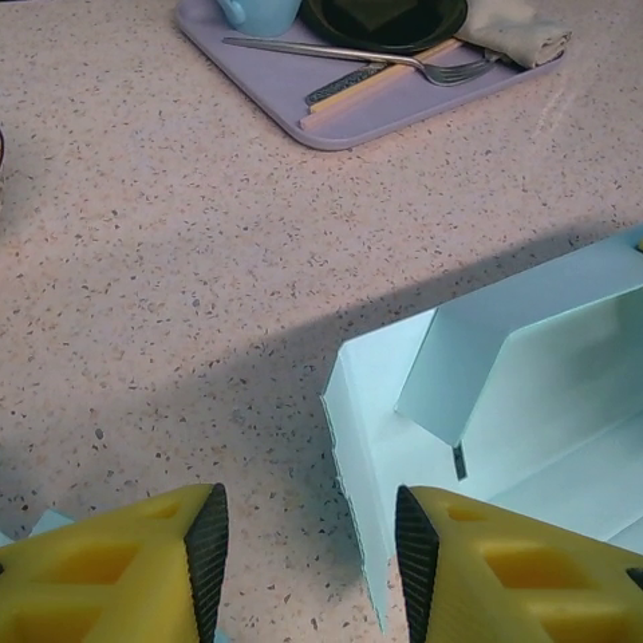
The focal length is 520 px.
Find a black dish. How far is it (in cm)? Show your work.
Position in the image: (429, 23)
Edges: (308, 27), (460, 27)
Size in the image = 460 - 308 = 152 px
Physical size: about 13.0 cm
Depth = focal length * physical size / size in the image = 520 * 13.0 / 152 = 44.5 cm
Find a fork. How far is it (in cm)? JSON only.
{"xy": [456, 74], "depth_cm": 43.8}
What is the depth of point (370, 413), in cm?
19.9
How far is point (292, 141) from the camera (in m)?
0.375
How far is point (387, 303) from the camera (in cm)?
30.3
